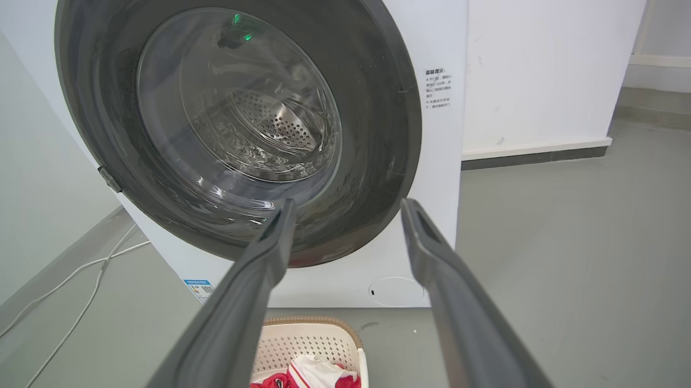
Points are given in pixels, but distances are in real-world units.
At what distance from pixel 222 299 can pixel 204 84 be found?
417 millimetres

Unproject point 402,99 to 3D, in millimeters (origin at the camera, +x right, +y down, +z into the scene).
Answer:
(63, -96, 281)

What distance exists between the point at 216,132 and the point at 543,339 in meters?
0.733

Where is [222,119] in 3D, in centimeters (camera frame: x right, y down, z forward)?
(-19.8, -11.7, 43.4)

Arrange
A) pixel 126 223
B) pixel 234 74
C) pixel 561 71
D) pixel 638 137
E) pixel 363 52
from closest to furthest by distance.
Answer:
pixel 363 52, pixel 234 74, pixel 561 71, pixel 638 137, pixel 126 223

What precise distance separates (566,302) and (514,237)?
0.208m

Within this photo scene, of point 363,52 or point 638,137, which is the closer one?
point 363,52

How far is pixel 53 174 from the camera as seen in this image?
962 millimetres

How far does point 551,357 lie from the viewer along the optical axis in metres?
0.480

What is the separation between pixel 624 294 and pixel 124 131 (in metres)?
0.994

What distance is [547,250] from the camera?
2.209 feet

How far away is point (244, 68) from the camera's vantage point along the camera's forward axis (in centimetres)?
37.8

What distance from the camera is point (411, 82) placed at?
271 mm

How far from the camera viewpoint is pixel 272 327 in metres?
0.495

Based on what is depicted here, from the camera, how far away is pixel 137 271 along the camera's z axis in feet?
3.070

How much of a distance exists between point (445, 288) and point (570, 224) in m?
0.894

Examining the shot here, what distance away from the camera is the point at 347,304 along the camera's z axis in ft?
2.016

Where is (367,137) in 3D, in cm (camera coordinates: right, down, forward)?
(3.0, -6.7, 33.1)

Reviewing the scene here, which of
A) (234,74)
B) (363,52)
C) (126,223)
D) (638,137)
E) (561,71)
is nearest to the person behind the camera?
(363,52)

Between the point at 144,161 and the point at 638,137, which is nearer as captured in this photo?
the point at 144,161

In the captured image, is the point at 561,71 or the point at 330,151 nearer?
the point at 330,151

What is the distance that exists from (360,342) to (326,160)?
0.301m

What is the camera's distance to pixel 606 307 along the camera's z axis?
525mm
